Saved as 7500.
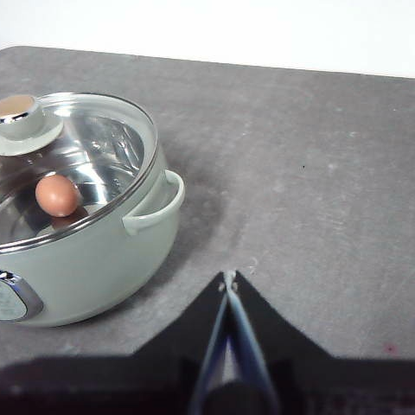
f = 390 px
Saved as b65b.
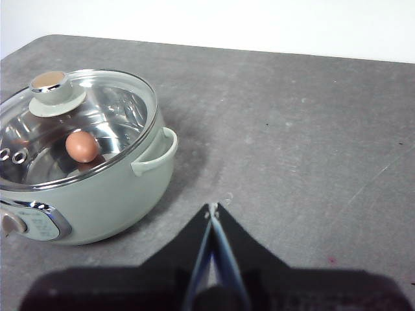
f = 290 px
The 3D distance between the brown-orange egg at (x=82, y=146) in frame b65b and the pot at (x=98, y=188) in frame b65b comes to 12.1 cm.
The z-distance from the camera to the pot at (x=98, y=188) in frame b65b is 32.5 cm.
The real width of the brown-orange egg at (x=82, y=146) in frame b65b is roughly 4.8 cm.
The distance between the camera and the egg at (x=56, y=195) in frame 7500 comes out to 41.9 cm.
